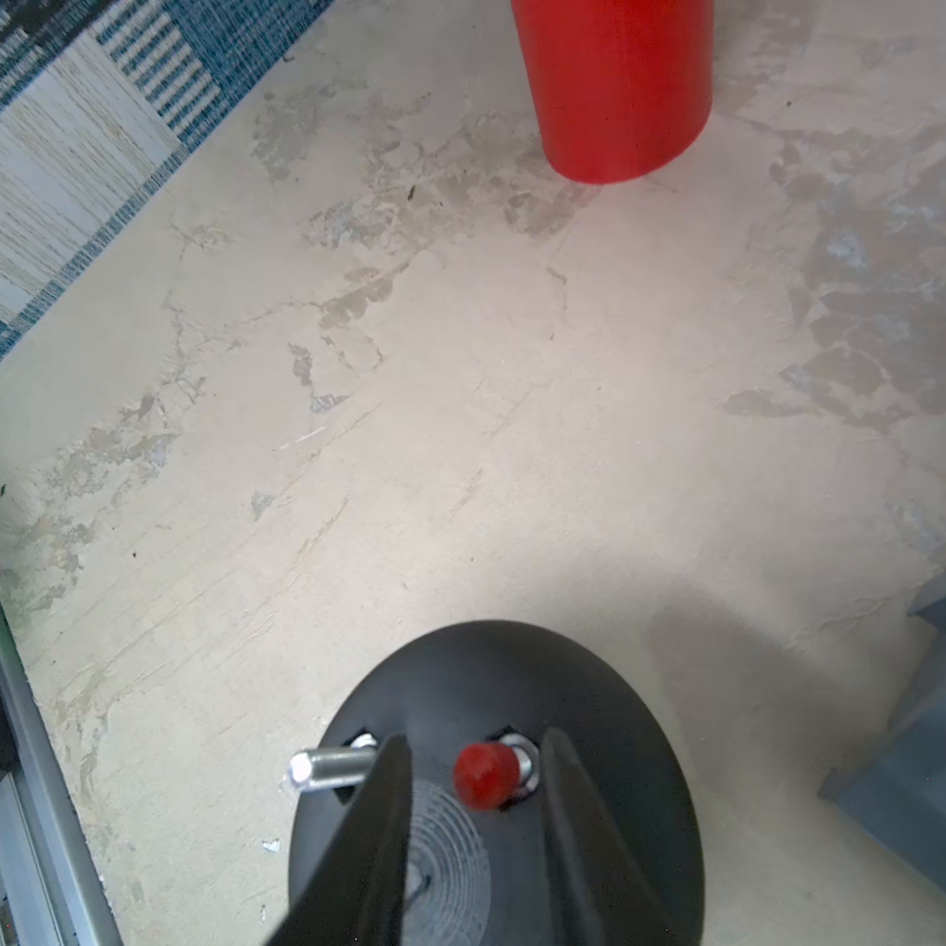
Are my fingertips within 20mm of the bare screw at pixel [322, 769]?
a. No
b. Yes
a.

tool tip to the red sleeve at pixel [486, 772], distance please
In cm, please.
1.6cm

